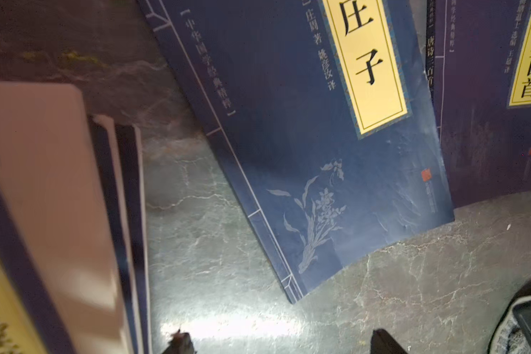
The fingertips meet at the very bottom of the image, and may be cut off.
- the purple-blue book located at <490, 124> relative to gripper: right: 190 mm, up: 53 mm and forward: 164 mm
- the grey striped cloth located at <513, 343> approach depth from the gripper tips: 148 mm
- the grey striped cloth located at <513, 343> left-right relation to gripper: right
